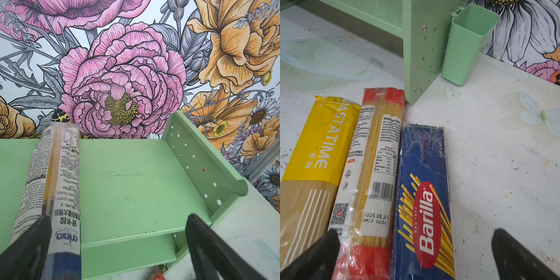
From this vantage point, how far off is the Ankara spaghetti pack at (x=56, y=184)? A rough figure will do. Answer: 21 cm.
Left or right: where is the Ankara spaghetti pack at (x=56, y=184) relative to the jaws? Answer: Left.
